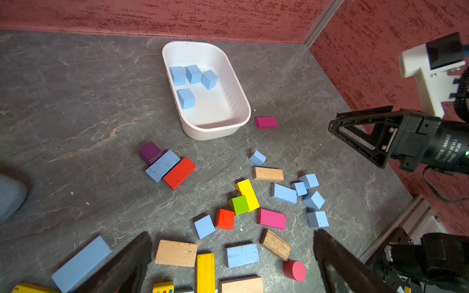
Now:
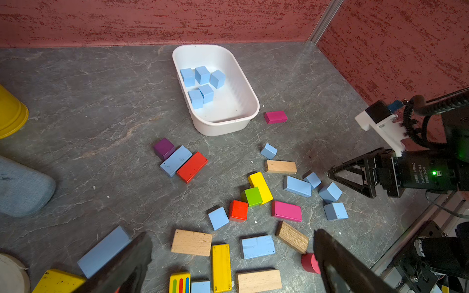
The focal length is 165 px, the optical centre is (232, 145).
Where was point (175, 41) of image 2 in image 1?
[166, 33]
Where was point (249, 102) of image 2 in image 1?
[240, 106]
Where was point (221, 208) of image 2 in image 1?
[208, 216]
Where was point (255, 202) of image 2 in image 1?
[242, 211]
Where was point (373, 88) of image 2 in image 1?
[360, 97]
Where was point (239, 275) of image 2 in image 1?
[222, 284]
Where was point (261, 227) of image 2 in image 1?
[247, 235]
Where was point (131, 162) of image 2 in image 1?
[114, 165]
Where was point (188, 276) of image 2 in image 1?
[172, 288]
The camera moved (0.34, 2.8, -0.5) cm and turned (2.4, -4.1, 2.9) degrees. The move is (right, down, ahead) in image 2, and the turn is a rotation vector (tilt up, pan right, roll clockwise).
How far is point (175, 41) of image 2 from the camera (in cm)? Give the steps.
Match in image 1: (166, 33)
Lens distortion: small, but non-square pixels can throw off triangulation
Estimated depth ~ 53.6 cm
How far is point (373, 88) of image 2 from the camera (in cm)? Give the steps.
Match in image 1: (360, 97)
Lens distortion: small
Corrected for the turn = (360, 97) rotated by (-2.4, 4.1, -2.9) degrees = (376, 95)
Shift in y = 95 - 88 = 7 px, too small to triangulate
Estimated depth ~ 64.5 cm
